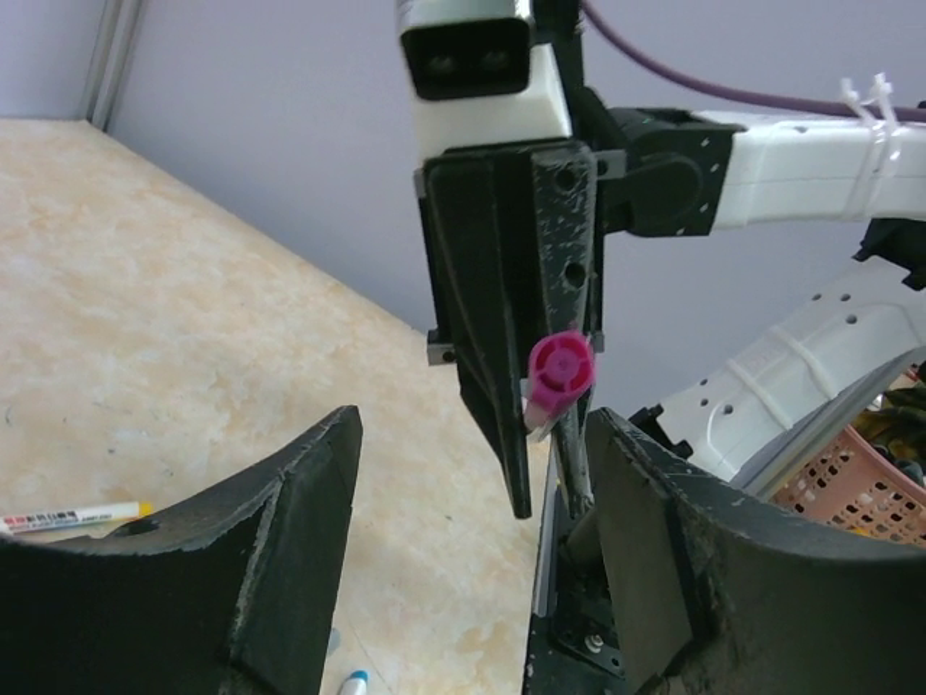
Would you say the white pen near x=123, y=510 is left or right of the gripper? Pretty sure it's left.
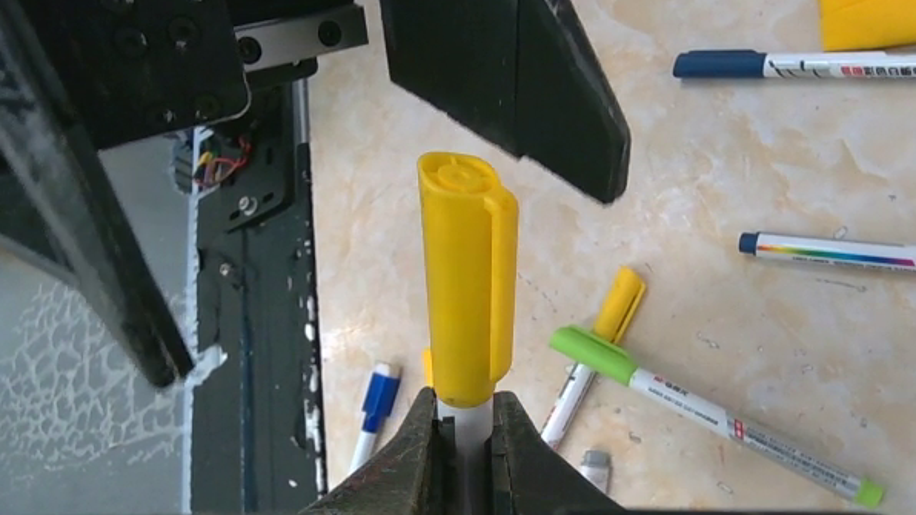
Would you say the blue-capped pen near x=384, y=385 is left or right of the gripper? Pretty sure it's left.
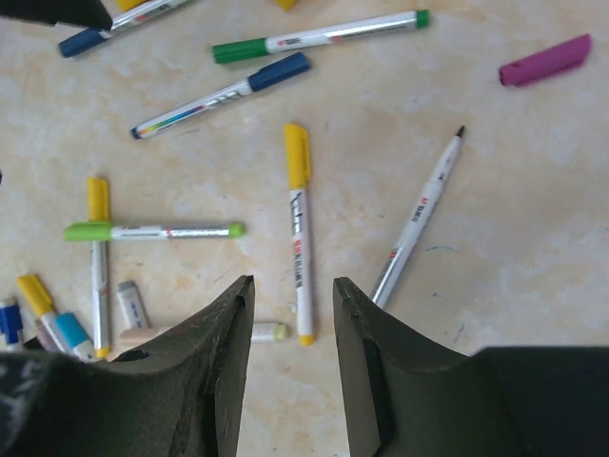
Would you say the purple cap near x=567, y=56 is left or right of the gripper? Pretty sure it's right.
